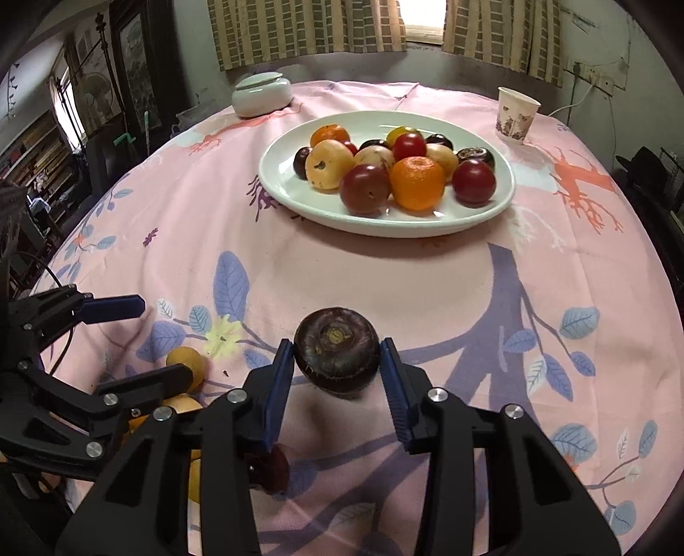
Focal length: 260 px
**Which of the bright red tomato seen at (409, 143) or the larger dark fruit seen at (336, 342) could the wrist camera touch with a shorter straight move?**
The larger dark fruit

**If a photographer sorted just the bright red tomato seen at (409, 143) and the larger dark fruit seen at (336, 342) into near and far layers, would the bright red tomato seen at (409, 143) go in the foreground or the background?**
The background

